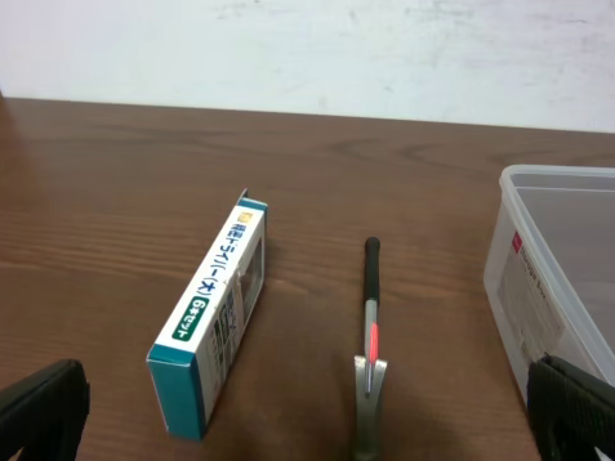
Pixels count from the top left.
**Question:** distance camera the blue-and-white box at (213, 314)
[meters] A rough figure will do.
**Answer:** 0.22 m.

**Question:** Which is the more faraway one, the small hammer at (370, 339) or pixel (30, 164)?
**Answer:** Pixel (30, 164).

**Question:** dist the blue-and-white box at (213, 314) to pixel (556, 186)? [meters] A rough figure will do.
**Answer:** 0.24 m.

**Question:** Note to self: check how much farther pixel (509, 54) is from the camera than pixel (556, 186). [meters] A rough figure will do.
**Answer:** 0.23 m.

